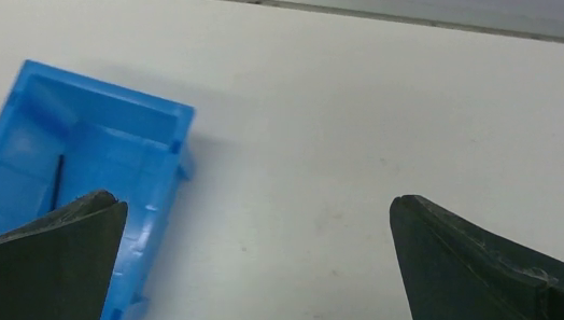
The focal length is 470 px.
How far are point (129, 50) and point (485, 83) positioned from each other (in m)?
0.402

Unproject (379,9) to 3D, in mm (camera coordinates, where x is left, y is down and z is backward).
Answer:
(-113, -176, -543)

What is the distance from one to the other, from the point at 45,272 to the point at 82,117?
0.411 metres

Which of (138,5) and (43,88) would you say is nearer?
(43,88)

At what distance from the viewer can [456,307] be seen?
99 mm

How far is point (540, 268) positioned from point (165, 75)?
1.534 ft

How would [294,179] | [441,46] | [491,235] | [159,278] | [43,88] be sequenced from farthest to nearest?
[441,46], [294,179], [159,278], [43,88], [491,235]

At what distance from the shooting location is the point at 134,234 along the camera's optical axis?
463 mm

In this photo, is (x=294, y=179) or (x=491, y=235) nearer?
(x=491, y=235)

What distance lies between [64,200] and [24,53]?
0.173 m

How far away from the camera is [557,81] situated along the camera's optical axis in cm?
54.0

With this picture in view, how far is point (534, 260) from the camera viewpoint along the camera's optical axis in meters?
0.090

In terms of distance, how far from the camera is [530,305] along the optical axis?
7.2cm

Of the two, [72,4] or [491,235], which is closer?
[491,235]

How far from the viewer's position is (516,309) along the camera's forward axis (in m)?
0.076

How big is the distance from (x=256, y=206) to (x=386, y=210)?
0.442 ft

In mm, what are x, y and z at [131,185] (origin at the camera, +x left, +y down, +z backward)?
(154, 26, -474)

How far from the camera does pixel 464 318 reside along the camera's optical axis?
0.313 ft

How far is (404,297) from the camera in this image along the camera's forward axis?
0.472 meters

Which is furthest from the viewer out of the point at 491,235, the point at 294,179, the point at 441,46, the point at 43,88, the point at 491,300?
the point at 441,46

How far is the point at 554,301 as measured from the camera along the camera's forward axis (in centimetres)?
6.7

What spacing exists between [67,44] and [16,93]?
0.143 m

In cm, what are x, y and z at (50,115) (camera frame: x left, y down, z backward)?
(22.1, -4.2, -43.4)
